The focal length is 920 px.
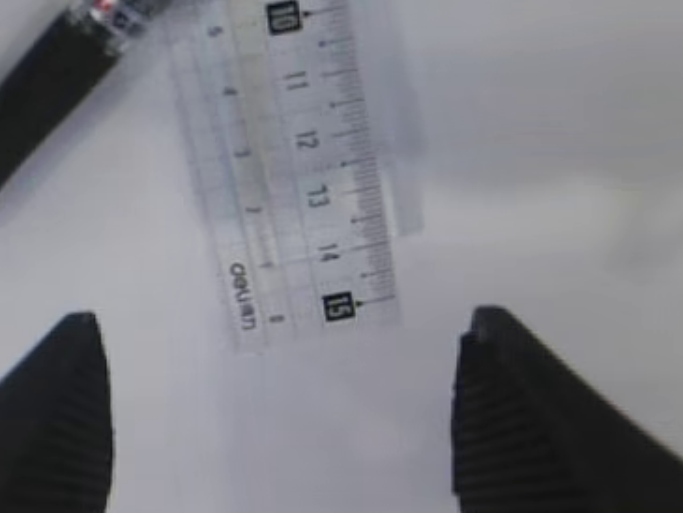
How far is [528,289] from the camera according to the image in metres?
0.187

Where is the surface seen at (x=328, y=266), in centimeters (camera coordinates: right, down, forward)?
(-0.2, 0.2, 15.7)

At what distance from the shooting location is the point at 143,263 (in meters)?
0.167

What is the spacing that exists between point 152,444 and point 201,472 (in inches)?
0.49

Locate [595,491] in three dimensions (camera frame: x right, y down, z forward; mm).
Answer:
(21, 19, 82)

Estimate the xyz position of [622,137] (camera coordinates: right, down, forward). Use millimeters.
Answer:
(52, -22, 174)

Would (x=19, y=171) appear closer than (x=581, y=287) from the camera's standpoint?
Yes

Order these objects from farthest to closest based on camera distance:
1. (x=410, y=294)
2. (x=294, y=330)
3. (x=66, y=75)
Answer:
(x=410, y=294)
(x=294, y=330)
(x=66, y=75)

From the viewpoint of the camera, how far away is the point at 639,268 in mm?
190

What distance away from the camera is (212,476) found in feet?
0.638

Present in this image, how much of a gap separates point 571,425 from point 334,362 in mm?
97

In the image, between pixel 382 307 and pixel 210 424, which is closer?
pixel 382 307

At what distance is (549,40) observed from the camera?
0.161m

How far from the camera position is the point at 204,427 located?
188mm

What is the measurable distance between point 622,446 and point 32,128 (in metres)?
0.100

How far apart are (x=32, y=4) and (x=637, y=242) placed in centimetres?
12.2

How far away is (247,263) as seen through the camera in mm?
156

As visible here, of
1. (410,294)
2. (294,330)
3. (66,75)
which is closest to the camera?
(66,75)

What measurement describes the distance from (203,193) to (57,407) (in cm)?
6.4

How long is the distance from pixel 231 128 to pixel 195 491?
8.4cm

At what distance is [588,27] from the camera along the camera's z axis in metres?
0.162

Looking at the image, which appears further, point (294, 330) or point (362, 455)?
point (362, 455)

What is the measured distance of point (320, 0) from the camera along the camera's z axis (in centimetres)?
14.3
